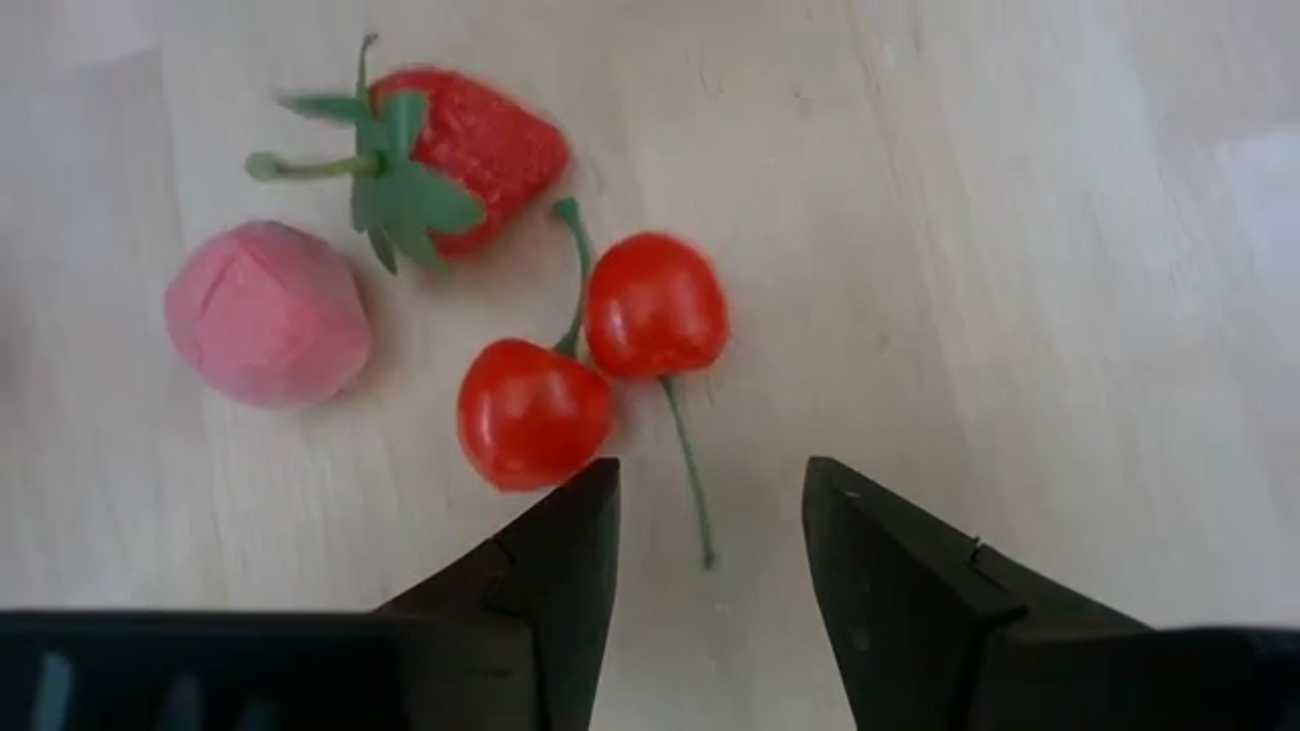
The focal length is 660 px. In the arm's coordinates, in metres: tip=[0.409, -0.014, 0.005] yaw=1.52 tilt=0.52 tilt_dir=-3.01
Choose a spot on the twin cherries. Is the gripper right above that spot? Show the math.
Twin cherries: at (535, 417)
Going straight down, the gripper lands at: (717, 486)
Error right in the image: about -0.028 m
Error up in the image: about 0.012 m
Image right, in the arm's axes = (cos(yaw), sin(yaw)) = (cos(1.52), sin(1.52)) = (0.051, 0.999)
Image up, in the arm's axes = (-sin(yaw), cos(yaw)) = (-0.999, 0.051)
Move = error right * image right + error up * image up = -0.028 * (0.051, 0.999) + 0.012 * (-0.999, 0.051) = (-0.013, -0.027) m
Target = tip + move = (0.409, -0.014) + (-0.013, -0.027) = (0.396, -0.041) m
Distance to move = sqrt((-0.013)^2 + (-0.027)^2) = 0.030 m
Lined up (within 0.02 m)? 0.030 >= 0.02, so no
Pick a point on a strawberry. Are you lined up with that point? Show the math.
Strawberry: at (451, 149)
Going straight down, the gripper lands at: (717, 486)
Error right in the image: about -0.040 m
Error up in the image: about 0.052 m
Image right, in the arm's axes = (cos(yaw), sin(yaw)) = (cos(1.52), sin(1.52)) = (0.051, 0.999)
Image up, in the arm's axes = (-sin(yaw), cos(yaw)) = (-0.999, 0.051)
Move = error right * image right + error up * image up = -0.040 * (0.051, 0.999) + 0.052 * (-0.999, 0.051) = (-0.054, -0.037) m
Target = tip + move = (0.409, -0.014) + (-0.054, -0.037) = (0.355, -0.051) m
Distance to move = sqrt((-0.054)^2 + (-0.037)^2) = 0.065 m
Lined up (within 0.02 m)? 0.065 >= 0.02, so no
